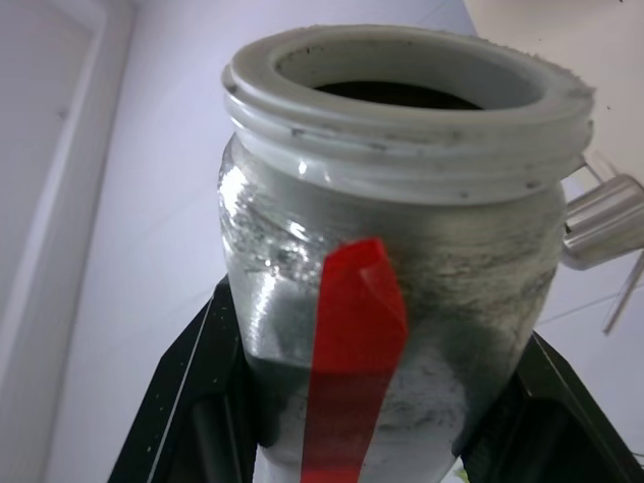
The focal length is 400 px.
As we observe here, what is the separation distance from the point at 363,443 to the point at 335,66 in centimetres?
5.9

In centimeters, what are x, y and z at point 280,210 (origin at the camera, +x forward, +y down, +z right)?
(5.5, -0.4, -0.6)

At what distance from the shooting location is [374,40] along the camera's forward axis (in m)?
0.060

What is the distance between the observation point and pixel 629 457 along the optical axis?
0.186ft

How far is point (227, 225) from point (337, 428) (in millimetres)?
35

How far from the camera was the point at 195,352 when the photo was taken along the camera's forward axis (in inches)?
2.52

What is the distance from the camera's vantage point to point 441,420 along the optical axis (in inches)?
2.41

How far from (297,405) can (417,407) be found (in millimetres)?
18

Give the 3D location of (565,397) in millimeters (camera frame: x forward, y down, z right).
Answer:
(60, 24, 37)

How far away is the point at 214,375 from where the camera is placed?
6.0 cm

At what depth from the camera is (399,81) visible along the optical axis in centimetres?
6.5

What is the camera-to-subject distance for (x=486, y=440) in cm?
6.7

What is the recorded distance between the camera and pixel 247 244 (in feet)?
0.190

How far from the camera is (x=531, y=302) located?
58 mm

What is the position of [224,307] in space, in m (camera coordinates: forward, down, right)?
(0.072, 0.012, -0.017)

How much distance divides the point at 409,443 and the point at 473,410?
0.038ft
